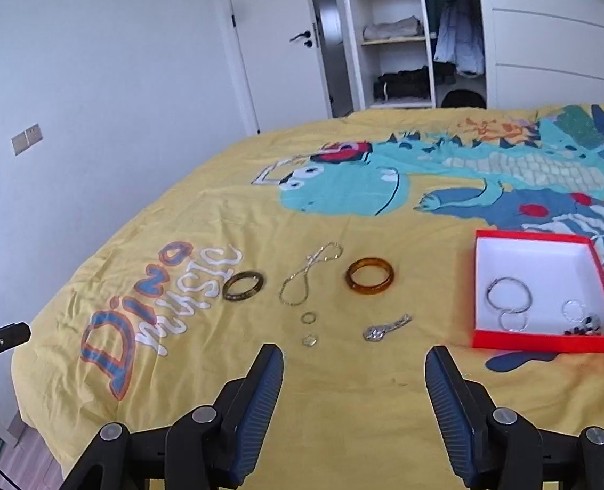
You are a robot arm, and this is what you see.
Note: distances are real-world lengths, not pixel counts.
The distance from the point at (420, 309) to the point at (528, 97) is 59.0 inches.
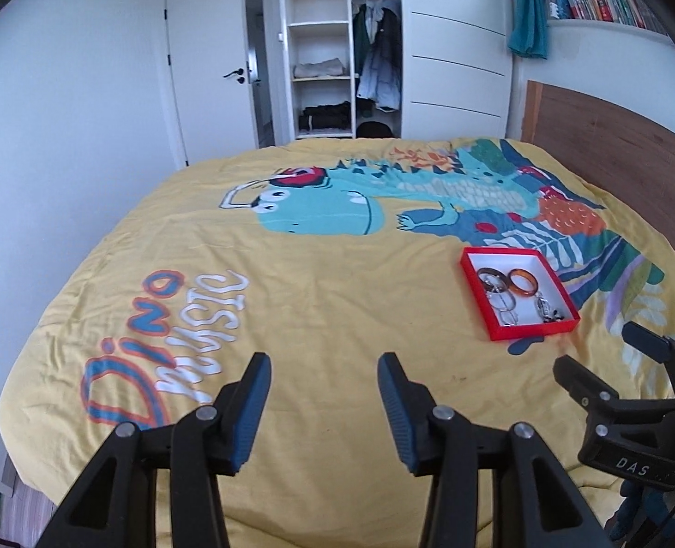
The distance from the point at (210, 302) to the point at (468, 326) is 17.6 inches.
